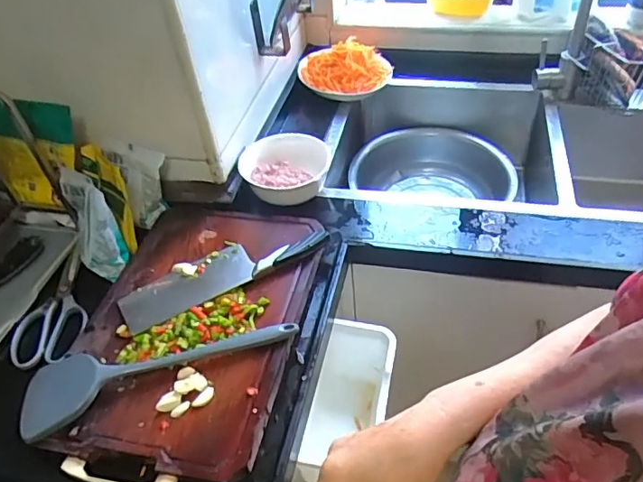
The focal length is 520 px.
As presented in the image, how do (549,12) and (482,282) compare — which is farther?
(549,12)

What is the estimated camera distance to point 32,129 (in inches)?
29.73

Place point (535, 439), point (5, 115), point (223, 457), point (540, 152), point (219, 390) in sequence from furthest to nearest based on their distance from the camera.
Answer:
point (540, 152) > point (5, 115) > point (219, 390) > point (223, 457) > point (535, 439)

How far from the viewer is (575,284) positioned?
2.426 ft

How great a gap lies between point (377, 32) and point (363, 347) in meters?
0.739

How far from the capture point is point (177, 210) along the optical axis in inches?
33.19

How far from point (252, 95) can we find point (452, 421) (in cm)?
83.1

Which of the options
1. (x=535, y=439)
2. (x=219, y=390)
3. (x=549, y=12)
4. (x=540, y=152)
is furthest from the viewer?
(x=540, y=152)

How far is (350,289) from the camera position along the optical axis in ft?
2.758

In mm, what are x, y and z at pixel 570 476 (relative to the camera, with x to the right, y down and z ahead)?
(128, 121, 262)

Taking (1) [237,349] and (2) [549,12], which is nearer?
(1) [237,349]

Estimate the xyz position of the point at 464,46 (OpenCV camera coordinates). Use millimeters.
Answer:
(327, -444, 1170)

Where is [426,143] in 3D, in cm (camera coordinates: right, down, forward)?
(24.1, -22.4, 117.8)

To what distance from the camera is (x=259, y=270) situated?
72.3 cm

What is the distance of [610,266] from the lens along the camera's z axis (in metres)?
0.725

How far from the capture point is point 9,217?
2.894ft

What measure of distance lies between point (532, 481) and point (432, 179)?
3.141 ft

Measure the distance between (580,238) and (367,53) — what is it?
2.015ft

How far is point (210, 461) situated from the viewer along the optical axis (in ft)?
1.832

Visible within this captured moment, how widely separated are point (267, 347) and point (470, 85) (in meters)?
0.755

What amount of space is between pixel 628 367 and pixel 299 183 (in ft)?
2.112

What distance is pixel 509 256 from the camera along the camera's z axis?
753 millimetres
